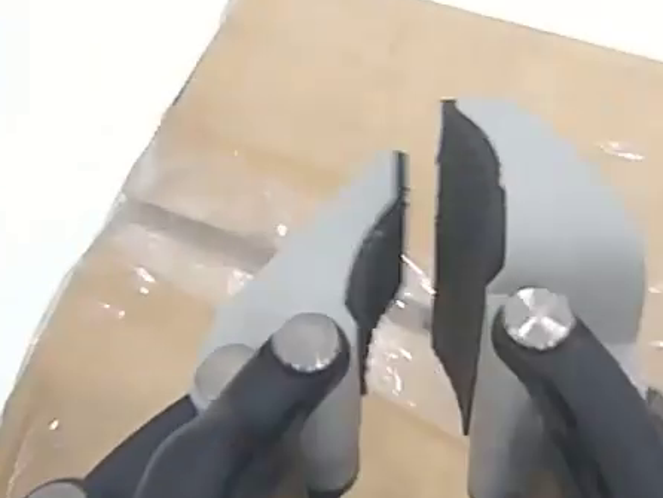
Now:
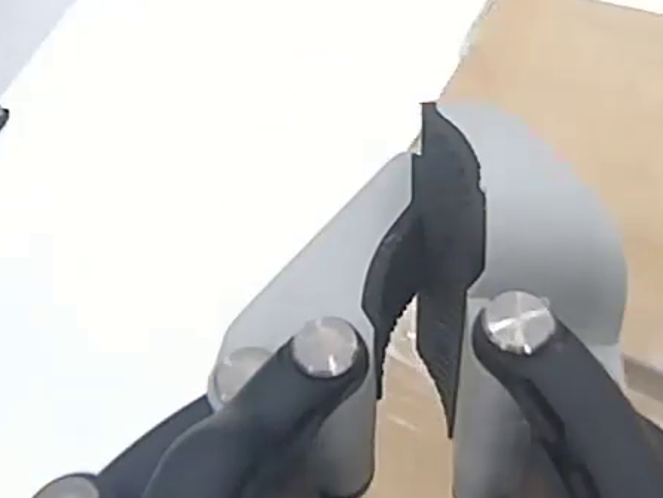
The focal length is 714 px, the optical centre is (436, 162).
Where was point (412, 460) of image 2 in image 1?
[166, 360]
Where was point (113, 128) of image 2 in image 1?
out of view
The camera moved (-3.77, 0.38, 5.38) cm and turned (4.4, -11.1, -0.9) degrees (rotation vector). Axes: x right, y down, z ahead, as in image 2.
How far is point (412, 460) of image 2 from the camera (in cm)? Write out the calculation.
Same point in image 1: (166, 360)
Lens distortion: small
With the camera's turn undone = (166, 360) rotated by (-4.4, 11.1, 0.9) degrees = (307, 405)
Shift in x = 307 - 412 = -105 px
Pixels from centre = 307 - 436 = -129 px
Depth = (focal length * move right - pixels from centre * move ahead) / shift = (714 * (-3.77) - (-129) * 5.38) / (-105) = (-2691.78 - (-694.02)) / (-105) = -1997.76 / (-105) = 19.0 cm
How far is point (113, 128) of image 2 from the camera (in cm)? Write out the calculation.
Same point in image 1: out of view, so can't triangulate
Estimated depth ≈ 49.3 cm
